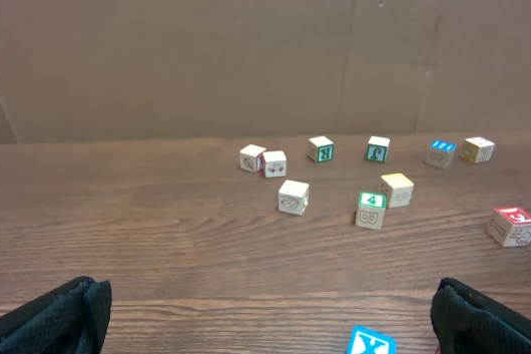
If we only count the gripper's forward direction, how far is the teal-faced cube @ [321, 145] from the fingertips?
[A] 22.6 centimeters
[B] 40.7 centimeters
B

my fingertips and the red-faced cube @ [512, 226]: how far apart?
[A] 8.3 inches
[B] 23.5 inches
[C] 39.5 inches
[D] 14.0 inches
D

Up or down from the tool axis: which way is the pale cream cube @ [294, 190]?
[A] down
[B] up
A

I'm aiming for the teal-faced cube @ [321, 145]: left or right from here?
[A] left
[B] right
B

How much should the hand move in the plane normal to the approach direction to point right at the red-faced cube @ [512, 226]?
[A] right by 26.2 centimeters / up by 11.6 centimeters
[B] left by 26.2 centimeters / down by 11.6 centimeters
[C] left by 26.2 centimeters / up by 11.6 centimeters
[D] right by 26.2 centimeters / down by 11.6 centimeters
D

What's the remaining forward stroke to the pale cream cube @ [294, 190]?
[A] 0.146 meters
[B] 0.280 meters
B

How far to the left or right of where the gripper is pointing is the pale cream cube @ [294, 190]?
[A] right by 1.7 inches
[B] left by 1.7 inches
A

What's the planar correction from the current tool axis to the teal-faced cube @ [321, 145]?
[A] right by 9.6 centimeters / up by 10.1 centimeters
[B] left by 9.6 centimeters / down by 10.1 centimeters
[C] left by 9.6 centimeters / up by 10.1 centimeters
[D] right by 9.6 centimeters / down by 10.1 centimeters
D

